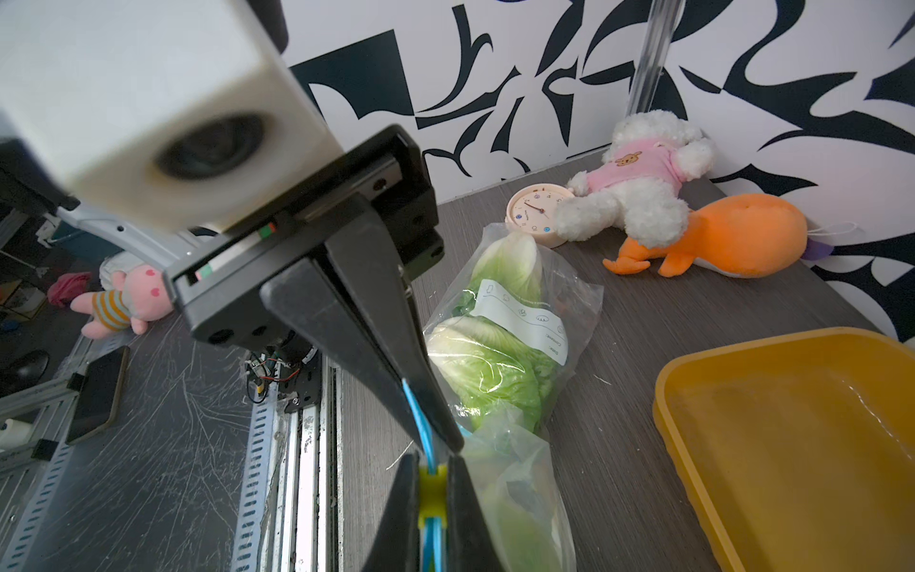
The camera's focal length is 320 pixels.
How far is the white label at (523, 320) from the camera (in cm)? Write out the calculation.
Physical size ≈ 12.1 cm
Edge pixels: (478, 295), (567, 345)
Size in pixels = √((567 - 478)² + (345 - 295)²) = 102 px
Depth = focal length · physical size / size in pixels = 320 · 12.1 / 102 = 38.0 cm
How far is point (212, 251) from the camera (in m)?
0.113
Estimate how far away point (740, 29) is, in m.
0.470
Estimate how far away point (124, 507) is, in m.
0.474
